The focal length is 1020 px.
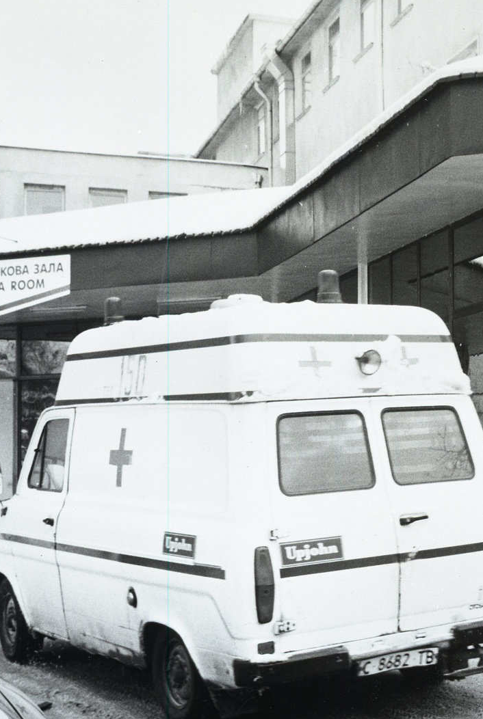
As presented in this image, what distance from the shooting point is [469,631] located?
5990mm

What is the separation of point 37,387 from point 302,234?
30.5ft

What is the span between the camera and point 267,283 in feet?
53.9

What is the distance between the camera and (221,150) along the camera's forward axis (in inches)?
1550

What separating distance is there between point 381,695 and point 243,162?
1189 inches

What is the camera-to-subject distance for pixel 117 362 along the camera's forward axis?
6971mm

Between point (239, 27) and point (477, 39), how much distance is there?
19684 mm

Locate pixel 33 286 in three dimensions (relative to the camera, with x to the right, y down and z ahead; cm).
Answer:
(-322, -113, 1576)

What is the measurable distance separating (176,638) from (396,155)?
243 inches

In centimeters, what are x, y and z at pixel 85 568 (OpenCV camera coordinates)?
(-103, 139, 666)

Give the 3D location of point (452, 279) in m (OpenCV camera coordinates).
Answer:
(2.65, -1.01, 12.90)

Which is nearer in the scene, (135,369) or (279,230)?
(135,369)

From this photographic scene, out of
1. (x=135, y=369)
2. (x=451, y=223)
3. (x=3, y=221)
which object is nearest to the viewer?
(x=135, y=369)

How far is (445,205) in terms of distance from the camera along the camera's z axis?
1187cm

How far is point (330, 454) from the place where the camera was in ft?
19.7

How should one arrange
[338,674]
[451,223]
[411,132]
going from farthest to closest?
[451,223], [411,132], [338,674]

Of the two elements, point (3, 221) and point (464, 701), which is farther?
point (3, 221)

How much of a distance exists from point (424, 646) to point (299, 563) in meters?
1.00

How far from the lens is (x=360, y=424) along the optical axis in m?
6.17

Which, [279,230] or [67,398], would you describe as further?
[279,230]

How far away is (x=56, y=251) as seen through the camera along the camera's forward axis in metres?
16.2

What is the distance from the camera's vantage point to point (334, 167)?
39.1ft

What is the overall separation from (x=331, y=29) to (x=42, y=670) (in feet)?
71.9
